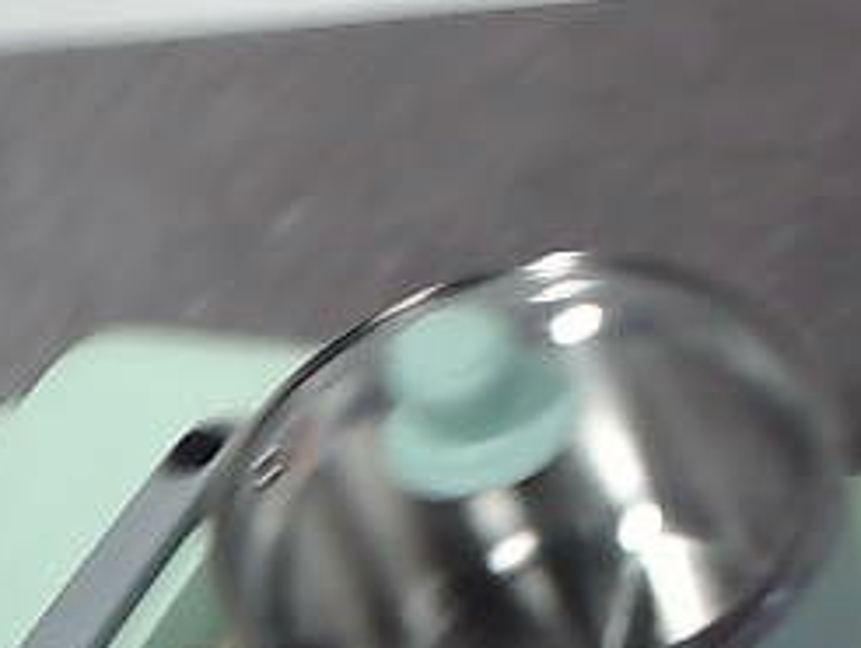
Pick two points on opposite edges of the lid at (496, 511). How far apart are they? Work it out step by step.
Real span ≈ 15.2 cm
Opposite edges: (226, 601), (830, 400)
Apparent span = √((830 - 226)² + (601 - 400)²) = 637 px
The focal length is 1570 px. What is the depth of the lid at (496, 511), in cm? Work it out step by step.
Distance from the camera = focal length · real span / apparent span = 1570 · 15.2 / 637 = 37.5 cm
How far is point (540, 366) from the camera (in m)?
0.373
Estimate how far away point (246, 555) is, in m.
0.412
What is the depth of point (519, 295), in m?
0.429
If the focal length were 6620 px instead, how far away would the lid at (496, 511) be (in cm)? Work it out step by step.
Distance from the camera = focal length · real span / apparent span = 6620 · 15.2 / 637 = 158.0 cm
